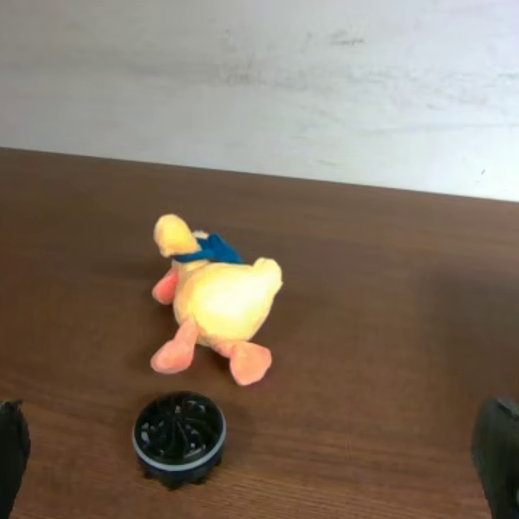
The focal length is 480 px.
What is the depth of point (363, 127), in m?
0.57
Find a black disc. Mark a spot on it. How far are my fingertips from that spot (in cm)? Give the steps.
Where the fingertips would meet: pixel (249, 425), depth ≈ 9.5 cm
Black disc: pixel (180, 435), depth ≈ 25.8 cm
Forward = object depth - fingertip depth = 25.8 - 9.5 = 16.3 cm
Right of the fingertips ≈ -4.0 cm
Down from the fingertips ≈ 6.3 cm
Total distance = √(forward² + right² + down²) = √(16.3² + (-4.0)² + 6.3²) = 17.9 cm
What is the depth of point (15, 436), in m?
0.09
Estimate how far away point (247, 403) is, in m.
0.31
